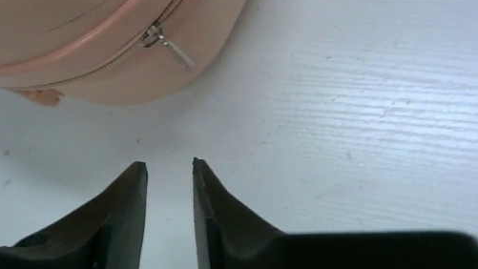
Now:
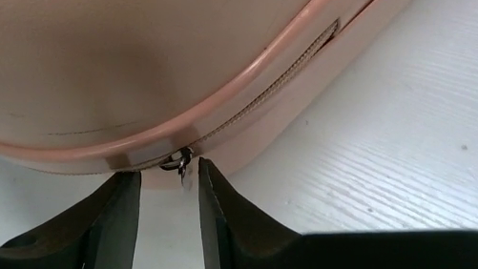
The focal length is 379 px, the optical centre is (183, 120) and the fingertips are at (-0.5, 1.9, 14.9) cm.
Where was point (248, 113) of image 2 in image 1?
out of view
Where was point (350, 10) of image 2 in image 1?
out of view
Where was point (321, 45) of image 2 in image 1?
out of view
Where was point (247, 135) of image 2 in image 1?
[204, 12]
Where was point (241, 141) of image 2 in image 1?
[200, 24]
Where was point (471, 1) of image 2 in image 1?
out of view
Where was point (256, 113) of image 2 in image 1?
out of view
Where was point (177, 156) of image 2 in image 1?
[152, 31]
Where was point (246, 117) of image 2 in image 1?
out of view
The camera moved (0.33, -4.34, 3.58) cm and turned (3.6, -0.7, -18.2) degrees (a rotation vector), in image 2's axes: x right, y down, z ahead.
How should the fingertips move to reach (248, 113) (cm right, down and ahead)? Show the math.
In image 1: out of view, so can't triangulate
Depth ≈ 13.3 cm
Right of the camera = (x - centre x) * depth / focal length = (248 - 183) * 13.3 / 379 = 2.3 cm
Down from the camera = (y - centre y) * depth / focal length = (113 - 120) * 13.3 / 379 = -0.2 cm
From the fingertips = (right, down, depth) - fingertips = (2.3, -0.2, 13.3) - (-0.5, 1.9, 14.9) = (2.8, -2.1, -1.6) cm
Between the fingers? no
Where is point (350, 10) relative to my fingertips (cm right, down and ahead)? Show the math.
In image 1: out of view, so can't triangulate
Depth ≈ 13.3 cm
Right of the camera = (x - centre x) * depth / focal length = (350 - 183) * 13.3 / 379 = 5.9 cm
Down from the camera = (y - centre y) * depth / focal length = (10 - 120) * 13.3 / 379 = -3.9 cm
From the fingertips = (right, down, depth) - fingertips = (5.9, -3.9, 13.3) - (-0.5, 1.9, 14.9) = (6.4, -5.8, -1.6) cm
Between the fingers? no
